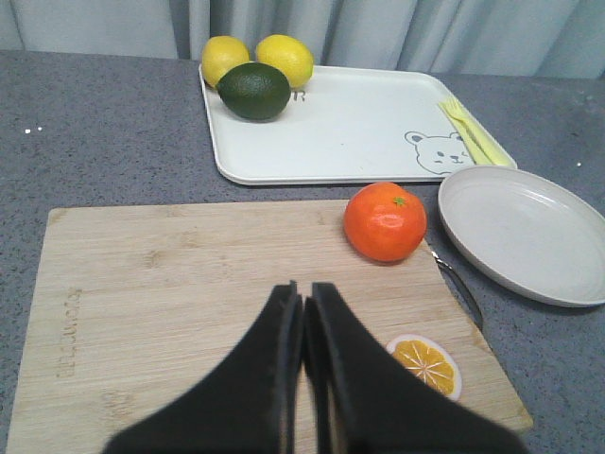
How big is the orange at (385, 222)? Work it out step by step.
Actual size ≈ 6.9 cm
Opposite edges: (349, 201), (419, 242)
Size in the image = √((419 - 349)² + (242 - 201)²) = 81 px
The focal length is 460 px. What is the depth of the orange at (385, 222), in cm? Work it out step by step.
Distance from the camera = focal length · actual size / size in the image = 460 · 6.9 / 81 = 39.2 cm
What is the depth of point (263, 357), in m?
0.08
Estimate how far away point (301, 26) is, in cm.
68.9
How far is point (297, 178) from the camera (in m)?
0.48
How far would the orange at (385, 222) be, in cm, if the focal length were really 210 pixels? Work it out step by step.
Distance from the camera = focal length · actual size / size in the image = 210 · 6.9 / 81 = 17.9 cm
